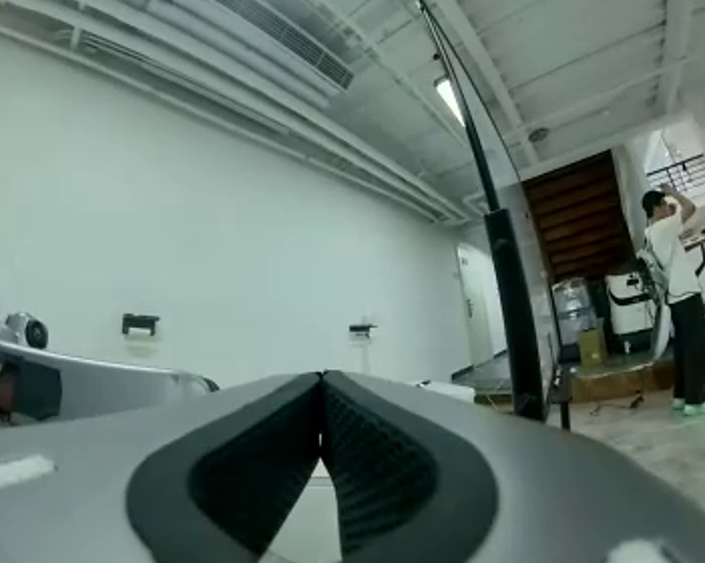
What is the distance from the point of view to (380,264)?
302.2cm

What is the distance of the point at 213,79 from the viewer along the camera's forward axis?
1478mm

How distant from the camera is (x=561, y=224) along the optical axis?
12.855 ft

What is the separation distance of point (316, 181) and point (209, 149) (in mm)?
997

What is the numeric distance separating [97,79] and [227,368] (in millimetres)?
1935

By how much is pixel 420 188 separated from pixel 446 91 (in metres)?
1.43

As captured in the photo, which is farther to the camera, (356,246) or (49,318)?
(356,246)

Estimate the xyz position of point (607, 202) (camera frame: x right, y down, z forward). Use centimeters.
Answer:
(345.2, -92.1, 336.7)

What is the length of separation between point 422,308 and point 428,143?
5.944 feet

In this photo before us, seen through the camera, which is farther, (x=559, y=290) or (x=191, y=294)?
(x=559, y=290)

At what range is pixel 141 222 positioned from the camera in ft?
4.58

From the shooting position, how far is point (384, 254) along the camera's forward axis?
311.6 cm

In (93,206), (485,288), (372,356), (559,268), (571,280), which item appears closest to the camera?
(93,206)

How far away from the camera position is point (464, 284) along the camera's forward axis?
183.61 inches

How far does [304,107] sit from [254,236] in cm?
96.4

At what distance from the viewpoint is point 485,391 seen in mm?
3244

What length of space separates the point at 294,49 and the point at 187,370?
194.6 centimetres

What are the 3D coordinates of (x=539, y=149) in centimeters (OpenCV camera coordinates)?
(216.6, -141.7, 297.8)

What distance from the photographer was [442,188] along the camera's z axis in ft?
12.38

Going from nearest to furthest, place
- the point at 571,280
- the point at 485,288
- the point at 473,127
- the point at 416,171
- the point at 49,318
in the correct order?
the point at 473,127 < the point at 49,318 < the point at 416,171 < the point at 571,280 < the point at 485,288

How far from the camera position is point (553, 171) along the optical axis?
3.45m

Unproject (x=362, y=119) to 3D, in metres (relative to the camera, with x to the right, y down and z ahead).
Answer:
(0.106, -1.418, 2.430)

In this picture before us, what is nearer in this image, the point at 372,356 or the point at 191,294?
the point at 191,294
